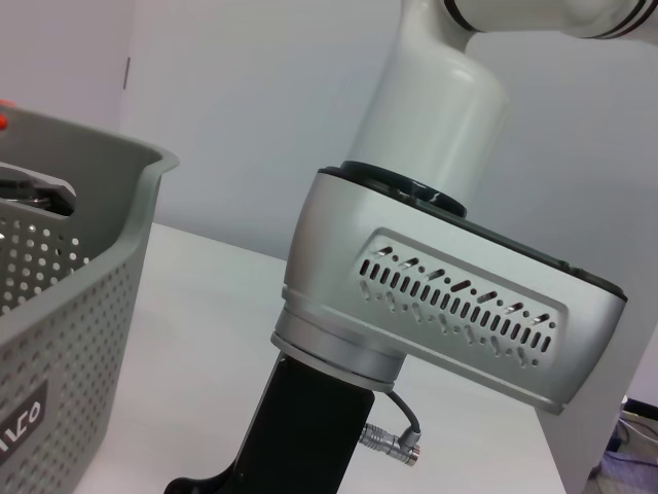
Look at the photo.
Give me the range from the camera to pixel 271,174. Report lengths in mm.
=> approx. 894 mm
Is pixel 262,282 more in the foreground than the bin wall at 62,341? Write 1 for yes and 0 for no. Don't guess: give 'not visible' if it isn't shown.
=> 0
